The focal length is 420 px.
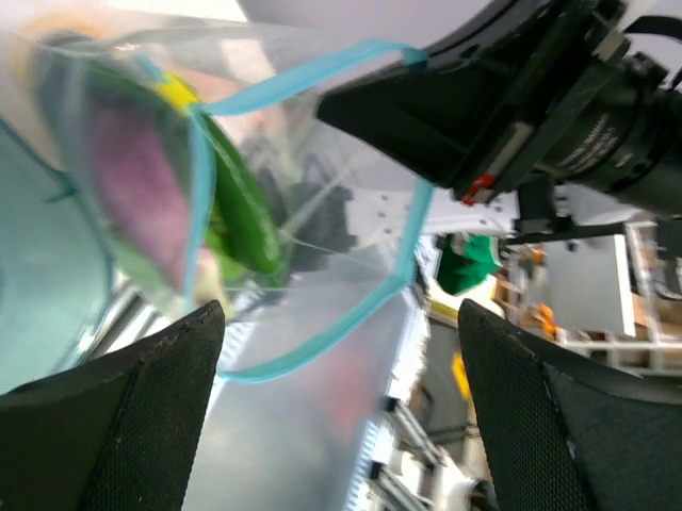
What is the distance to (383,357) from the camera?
79.4 centimetres

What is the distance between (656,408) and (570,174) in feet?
0.598

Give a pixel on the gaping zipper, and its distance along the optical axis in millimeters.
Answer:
(309, 80), 187 millimeters

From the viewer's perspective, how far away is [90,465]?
2.78 inches

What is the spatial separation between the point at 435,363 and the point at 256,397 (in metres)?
3.060

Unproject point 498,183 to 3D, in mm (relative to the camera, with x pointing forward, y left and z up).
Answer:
(205, -77, 34)

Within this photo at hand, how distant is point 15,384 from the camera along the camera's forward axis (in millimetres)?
296

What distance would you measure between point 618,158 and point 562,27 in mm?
74

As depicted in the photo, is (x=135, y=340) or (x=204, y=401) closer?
(x=204, y=401)

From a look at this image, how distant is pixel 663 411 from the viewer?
5.3 centimetres

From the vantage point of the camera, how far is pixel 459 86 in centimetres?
18.5

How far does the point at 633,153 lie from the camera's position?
19.7cm

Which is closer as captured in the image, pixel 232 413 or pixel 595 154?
pixel 595 154

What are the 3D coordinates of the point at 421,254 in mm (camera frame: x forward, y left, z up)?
(1010, -191, -6)

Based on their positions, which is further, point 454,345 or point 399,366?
point 454,345

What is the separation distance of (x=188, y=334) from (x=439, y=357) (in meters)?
3.537

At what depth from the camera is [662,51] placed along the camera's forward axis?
453 millimetres

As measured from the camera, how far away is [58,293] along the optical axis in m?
0.324
